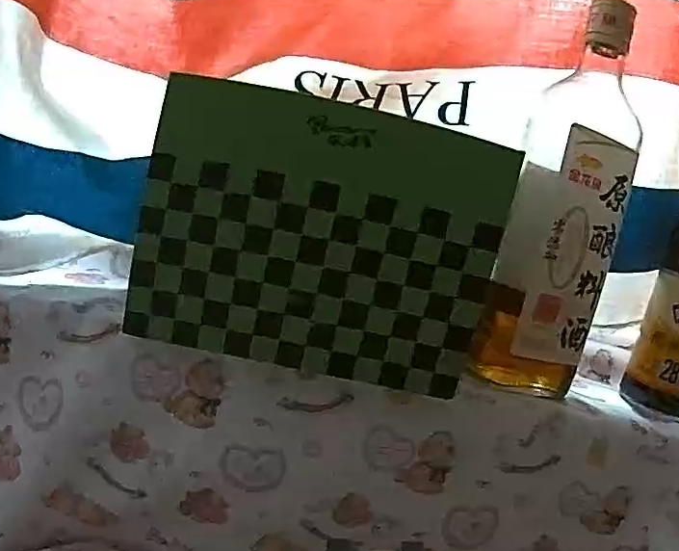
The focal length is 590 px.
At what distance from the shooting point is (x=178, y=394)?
30.6cm

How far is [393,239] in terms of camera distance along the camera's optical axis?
28.2 cm

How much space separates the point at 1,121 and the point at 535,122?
312 millimetres

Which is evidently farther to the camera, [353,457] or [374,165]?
[353,457]

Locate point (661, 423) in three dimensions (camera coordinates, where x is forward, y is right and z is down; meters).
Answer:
(0.349, 0.218, 0.091)

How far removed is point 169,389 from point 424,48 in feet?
0.91

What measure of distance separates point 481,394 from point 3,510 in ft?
0.98

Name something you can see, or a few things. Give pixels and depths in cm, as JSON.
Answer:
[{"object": "green-and-black checkerboard", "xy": [320, 242], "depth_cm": 28.1}]

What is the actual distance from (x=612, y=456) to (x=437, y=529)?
0.393 ft

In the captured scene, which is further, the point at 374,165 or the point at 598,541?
the point at 598,541

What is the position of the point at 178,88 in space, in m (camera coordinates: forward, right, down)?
(0.268, -0.076, -0.092)

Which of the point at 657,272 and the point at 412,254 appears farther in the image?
the point at 657,272

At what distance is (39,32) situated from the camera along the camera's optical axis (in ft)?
0.99

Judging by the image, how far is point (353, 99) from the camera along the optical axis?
0.40 meters

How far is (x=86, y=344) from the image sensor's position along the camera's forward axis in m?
0.30

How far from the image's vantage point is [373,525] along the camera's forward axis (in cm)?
31.9

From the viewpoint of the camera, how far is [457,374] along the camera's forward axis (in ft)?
0.97

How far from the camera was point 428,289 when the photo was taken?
287mm
